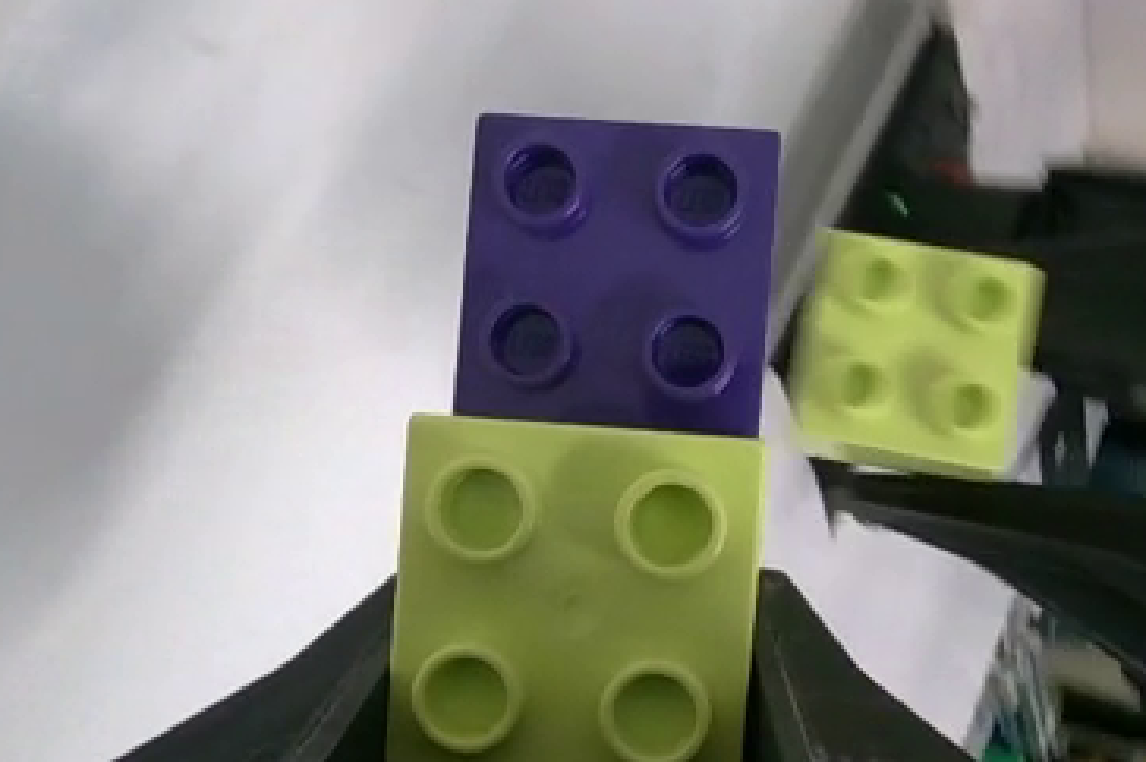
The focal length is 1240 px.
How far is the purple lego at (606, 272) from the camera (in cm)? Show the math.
Actual span ~ 3.0 cm
Edge pixels: (466, 262), (768, 284)
Apparent span = sqrt((768 - 466)**2 + (284 - 262)**2) = 303 px
Distance = focal length * actual span / apparent span = 1240 * 3.0 / 303 = 12.3 cm
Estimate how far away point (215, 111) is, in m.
0.235
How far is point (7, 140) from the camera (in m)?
0.201
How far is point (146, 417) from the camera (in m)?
0.235
